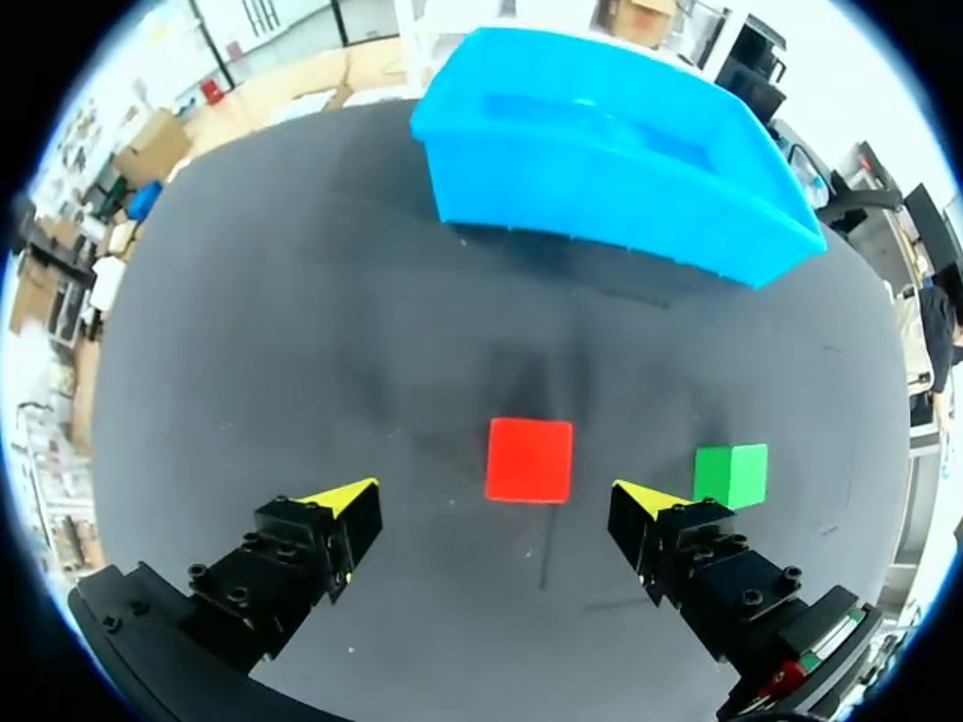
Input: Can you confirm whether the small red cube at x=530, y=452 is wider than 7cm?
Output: no
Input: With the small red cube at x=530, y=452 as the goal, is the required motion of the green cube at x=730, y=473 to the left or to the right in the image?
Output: left
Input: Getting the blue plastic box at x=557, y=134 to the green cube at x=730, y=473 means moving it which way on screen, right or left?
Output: right
